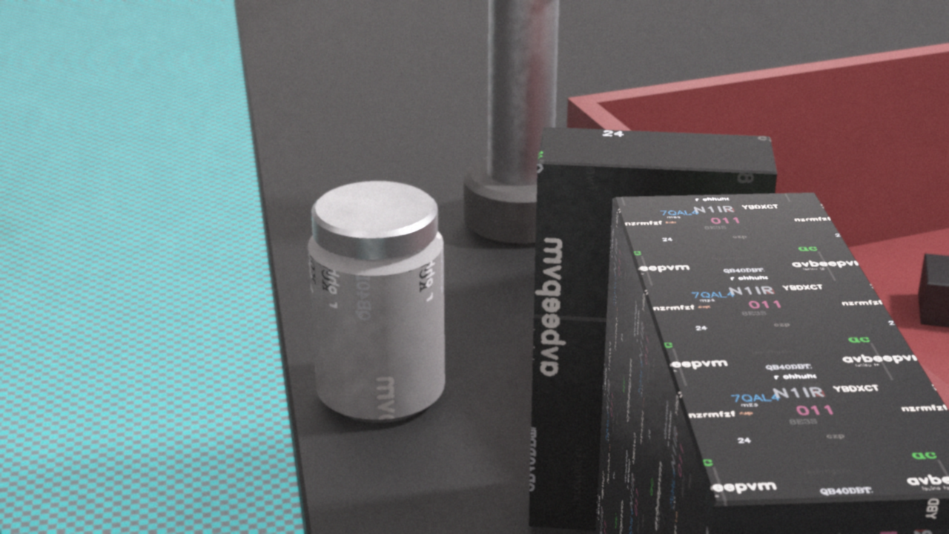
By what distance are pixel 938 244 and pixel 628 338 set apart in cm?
51.5

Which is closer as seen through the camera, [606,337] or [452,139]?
[606,337]

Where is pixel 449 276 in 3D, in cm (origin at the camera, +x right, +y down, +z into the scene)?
(-1.4, 0.5, 84.7)

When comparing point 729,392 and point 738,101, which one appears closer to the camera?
point 729,392

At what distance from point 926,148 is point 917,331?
5.20 inches

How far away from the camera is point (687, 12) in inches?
50.30

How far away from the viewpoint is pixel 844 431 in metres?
0.332

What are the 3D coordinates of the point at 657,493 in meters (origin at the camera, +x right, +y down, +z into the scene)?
(0.047, 0.059, 0.377)

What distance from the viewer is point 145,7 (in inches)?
156.14

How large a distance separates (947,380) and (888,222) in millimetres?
158

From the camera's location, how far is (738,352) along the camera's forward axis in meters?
0.363

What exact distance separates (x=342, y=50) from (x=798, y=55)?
369 millimetres

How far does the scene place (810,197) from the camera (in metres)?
0.442

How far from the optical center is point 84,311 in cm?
249.6

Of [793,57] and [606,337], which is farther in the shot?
[793,57]

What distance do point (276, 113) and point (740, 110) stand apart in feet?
1.302

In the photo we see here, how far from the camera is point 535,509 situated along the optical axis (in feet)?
2.088

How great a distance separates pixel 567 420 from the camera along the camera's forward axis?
2.011 ft

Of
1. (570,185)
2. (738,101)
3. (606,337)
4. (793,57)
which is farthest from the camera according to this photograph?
(793,57)

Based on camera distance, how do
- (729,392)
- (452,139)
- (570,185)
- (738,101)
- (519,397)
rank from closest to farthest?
(729,392) < (570,185) < (519,397) < (738,101) < (452,139)

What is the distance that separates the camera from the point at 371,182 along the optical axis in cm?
71.0

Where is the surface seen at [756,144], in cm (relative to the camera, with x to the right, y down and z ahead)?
(11.1, -4.8, 57.4)

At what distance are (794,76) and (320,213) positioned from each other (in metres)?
0.288
